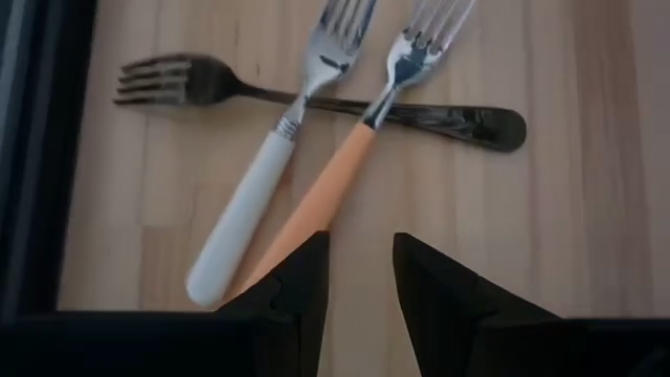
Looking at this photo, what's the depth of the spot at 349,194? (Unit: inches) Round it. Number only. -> 6
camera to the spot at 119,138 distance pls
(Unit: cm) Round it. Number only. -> 17
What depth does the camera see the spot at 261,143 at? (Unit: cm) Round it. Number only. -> 17
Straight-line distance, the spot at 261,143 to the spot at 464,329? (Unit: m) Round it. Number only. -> 0.13
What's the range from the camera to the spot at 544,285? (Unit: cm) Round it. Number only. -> 15
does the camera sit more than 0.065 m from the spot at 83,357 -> No.
